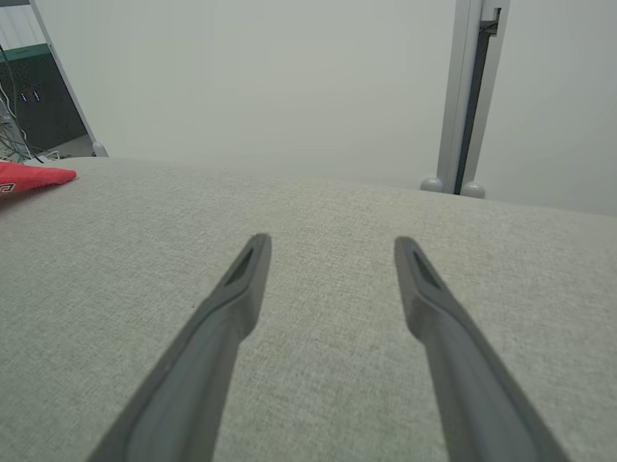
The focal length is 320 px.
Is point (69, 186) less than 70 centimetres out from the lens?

yes

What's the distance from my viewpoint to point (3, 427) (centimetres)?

14.0 centimetres

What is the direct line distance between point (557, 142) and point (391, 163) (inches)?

10.2 inches

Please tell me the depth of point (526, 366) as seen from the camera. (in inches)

5.1 inches

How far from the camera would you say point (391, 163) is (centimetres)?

57.6 centimetres

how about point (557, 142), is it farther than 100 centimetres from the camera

no

